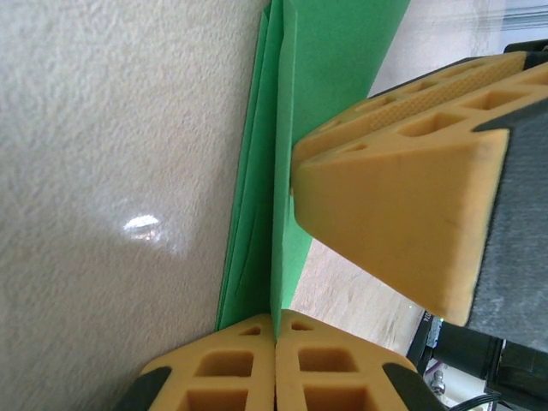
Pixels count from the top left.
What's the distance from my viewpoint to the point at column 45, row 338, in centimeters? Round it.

~5 cm

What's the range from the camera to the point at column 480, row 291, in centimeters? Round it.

~6 cm

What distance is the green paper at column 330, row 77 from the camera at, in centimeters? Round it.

~9 cm

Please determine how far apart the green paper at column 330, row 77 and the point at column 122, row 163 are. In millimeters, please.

~63 mm

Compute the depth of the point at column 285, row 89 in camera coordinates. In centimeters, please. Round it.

~8 cm

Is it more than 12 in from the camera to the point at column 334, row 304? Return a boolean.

False

